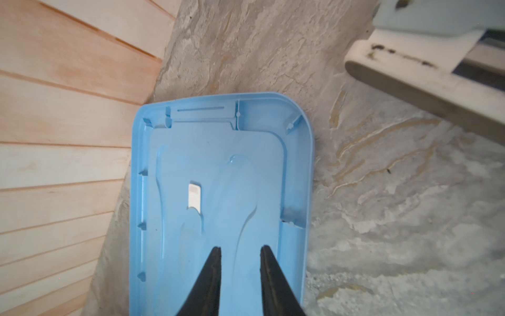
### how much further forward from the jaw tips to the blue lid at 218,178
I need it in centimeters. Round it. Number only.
9

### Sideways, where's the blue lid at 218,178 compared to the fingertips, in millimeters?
left by 20

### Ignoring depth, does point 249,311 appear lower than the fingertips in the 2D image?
yes

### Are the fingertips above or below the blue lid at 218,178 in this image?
below

